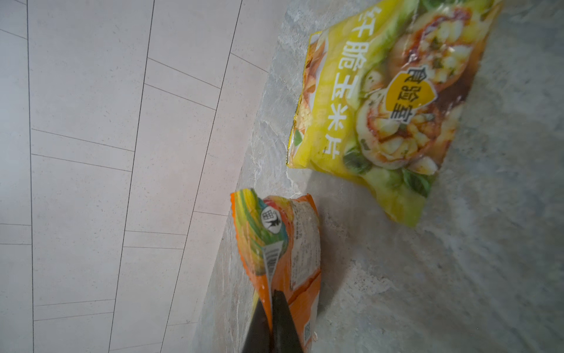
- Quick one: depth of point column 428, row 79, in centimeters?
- around 10.9 centimeters
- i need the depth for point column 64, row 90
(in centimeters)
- around 29.6 centimeters
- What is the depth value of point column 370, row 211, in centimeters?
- around 15.2 centimeters
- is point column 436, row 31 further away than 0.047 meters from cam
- yes
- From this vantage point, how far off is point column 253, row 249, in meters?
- around 0.077 meters
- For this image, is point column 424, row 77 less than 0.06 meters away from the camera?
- no
